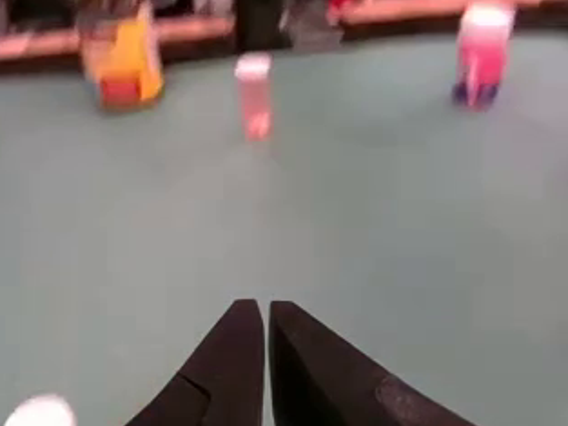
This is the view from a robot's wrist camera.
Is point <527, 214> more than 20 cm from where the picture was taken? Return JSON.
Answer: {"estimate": true}
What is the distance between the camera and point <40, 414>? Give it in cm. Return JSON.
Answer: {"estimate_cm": 22}
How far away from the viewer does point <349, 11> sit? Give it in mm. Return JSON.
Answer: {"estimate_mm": 709}
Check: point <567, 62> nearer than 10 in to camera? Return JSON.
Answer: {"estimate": false}
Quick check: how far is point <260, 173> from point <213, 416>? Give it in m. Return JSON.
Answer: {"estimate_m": 0.41}
